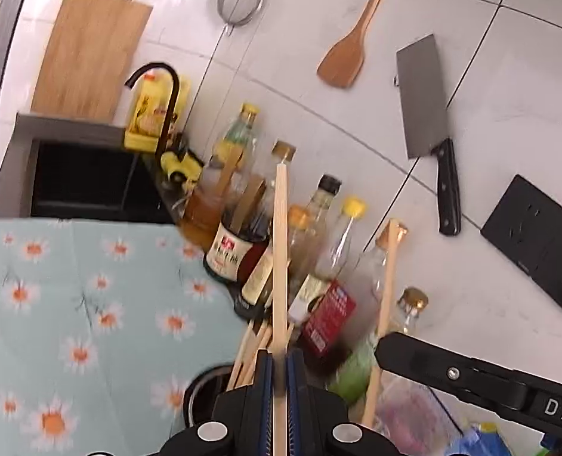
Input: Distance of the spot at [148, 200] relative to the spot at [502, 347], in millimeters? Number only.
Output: 836
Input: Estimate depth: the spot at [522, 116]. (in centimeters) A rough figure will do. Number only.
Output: 37
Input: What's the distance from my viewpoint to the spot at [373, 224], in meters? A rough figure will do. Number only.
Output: 0.54
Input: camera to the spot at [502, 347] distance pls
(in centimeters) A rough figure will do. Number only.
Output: 37
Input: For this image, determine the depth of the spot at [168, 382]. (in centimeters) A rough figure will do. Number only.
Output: 41
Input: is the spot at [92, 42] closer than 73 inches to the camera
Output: Yes.
